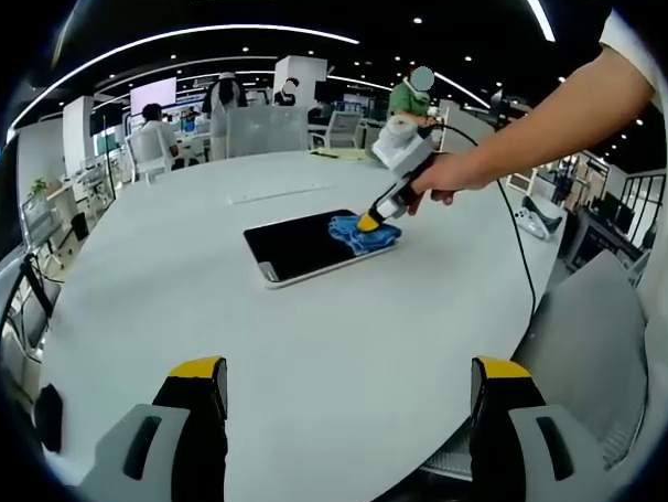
<question>between the spot at pixel x=484, y=91 and the spot at pixel x=236, y=406 which is further from camera</question>
<answer>The spot at pixel x=484, y=91.</answer>
<question>Tell me the distance from the viewpoint to the spot at pixel x=321, y=72. Roughly is fine.</question>
<answer>About 4.62 m.</answer>
<question>Do you think the spot at pixel x=234, y=233 or the spot at pixel x=432, y=205 is closer to the camera?</question>
<answer>The spot at pixel x=234, y=233.</answer>
